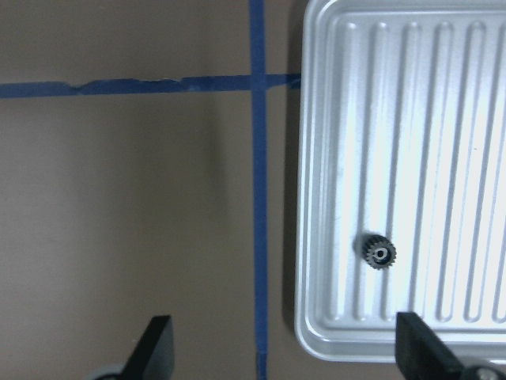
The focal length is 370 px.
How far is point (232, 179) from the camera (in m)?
0.257
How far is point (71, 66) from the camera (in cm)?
24.9
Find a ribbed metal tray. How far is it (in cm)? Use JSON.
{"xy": [403, 161], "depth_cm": 24.7}
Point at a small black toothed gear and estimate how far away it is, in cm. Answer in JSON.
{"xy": [380, 252], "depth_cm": 25.4}
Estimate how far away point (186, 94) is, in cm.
24.8
